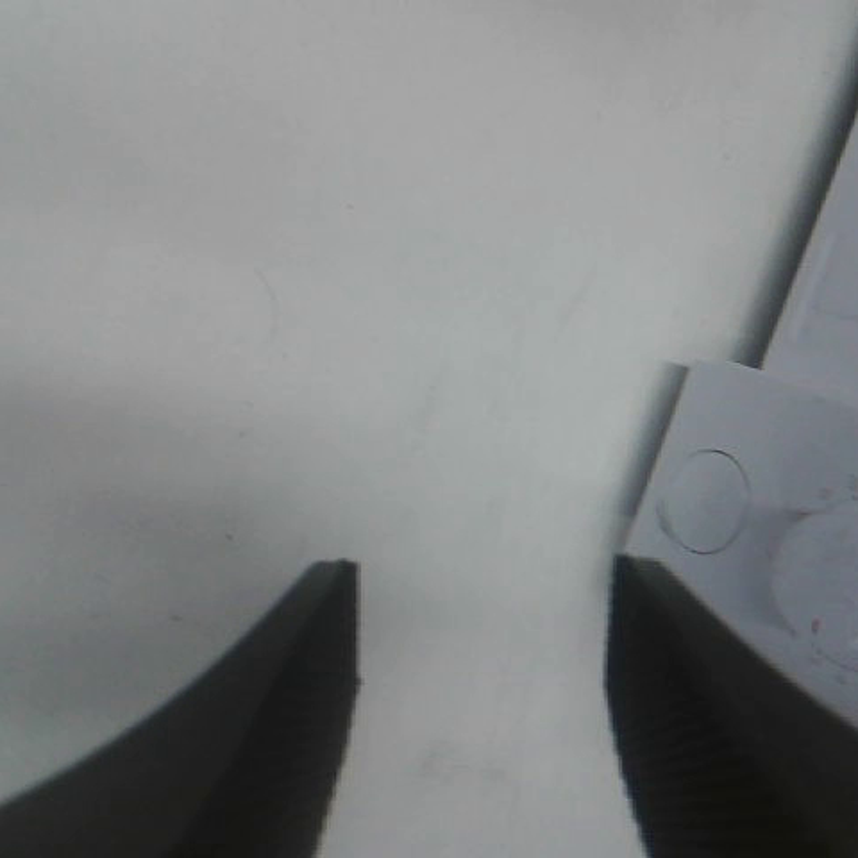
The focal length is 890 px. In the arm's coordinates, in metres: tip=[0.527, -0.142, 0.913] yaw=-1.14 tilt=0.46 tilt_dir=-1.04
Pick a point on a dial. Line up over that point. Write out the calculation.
Dial: pixel (851, 580)
Spot straight below the gripper: (221, 343)
Offset right in the picture ~ 0.139 m
Offset up in the picture ~ -0.055 m
Picture right, in the arm's axes = (cos(yaw), sin(yaw)) = (cos(-1.14), sin(-1.14)) = (0.418, -0.909)
Picture up, in the arm's axes = (-sin(yaw), cos(yaw)) = (0.909, 0.418)
Move = offset right * picture right + offset up * picture up = 0.139 * (0.418, -0.909) + (-0.055) * (0.909, 0.418) = (0.008, -0.149) m
Goal = tip + move = (0.527, -0.142) + (0.008, -0.149) = (0.535, -0.291) m
Length of the move = sqrt(0.008**2 + (-0.149)**2) = 0.149 m
Lined up before the move (within 0.02 m)? 0.149 >= 0.02, so no
